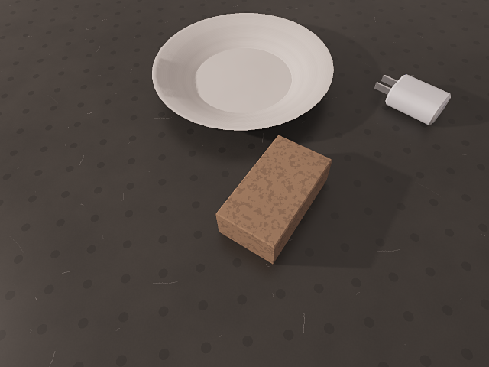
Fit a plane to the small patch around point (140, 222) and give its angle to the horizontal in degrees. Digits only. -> 0
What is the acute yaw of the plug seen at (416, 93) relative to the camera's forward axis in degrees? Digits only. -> 47
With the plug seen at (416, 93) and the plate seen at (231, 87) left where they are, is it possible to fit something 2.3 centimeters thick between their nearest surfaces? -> Yep.
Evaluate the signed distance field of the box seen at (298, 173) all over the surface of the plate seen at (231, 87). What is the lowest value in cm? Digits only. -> 1.5
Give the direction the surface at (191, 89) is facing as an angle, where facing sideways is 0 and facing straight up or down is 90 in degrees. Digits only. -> 65
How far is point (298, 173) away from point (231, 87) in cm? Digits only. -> 12.9
